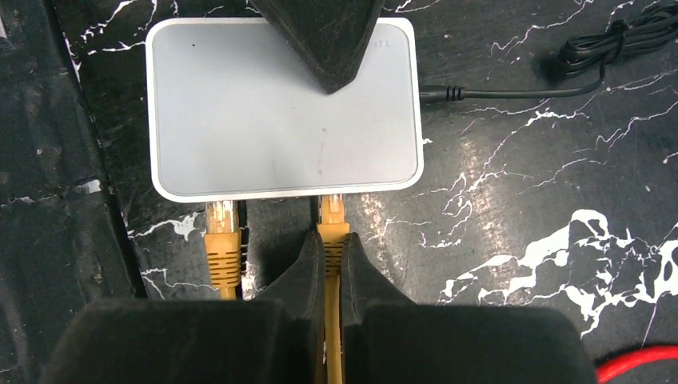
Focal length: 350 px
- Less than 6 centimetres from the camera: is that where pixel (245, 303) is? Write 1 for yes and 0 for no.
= 1
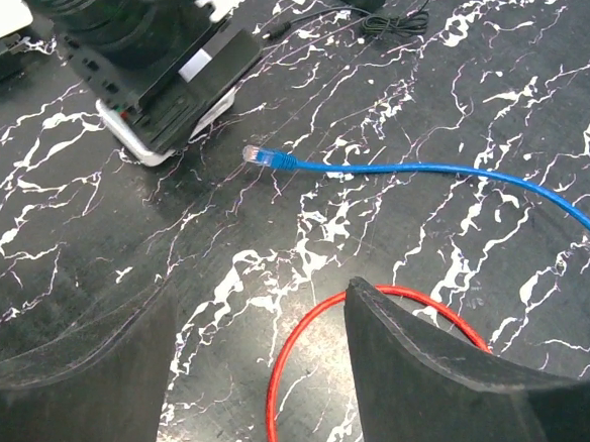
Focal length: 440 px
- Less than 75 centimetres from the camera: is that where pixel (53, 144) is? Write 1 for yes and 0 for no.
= 1
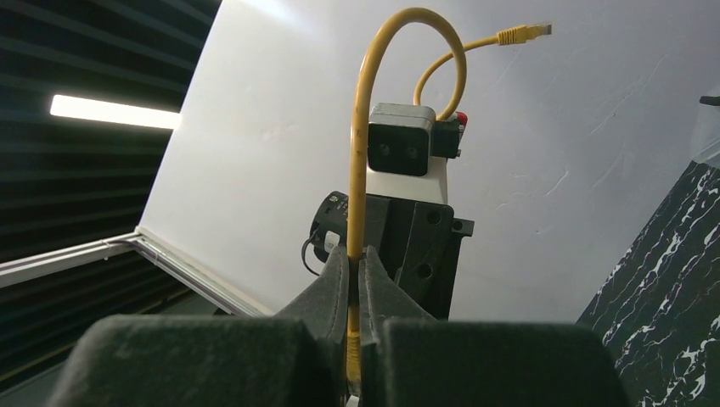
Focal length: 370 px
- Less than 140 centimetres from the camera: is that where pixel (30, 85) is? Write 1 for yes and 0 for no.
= 0
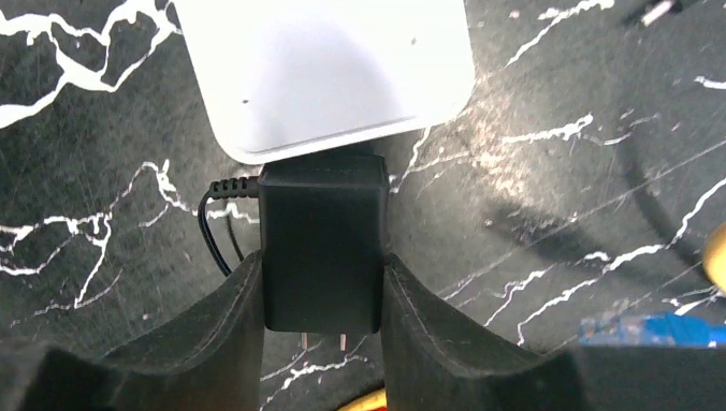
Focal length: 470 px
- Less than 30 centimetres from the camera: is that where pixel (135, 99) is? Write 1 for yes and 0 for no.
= 1
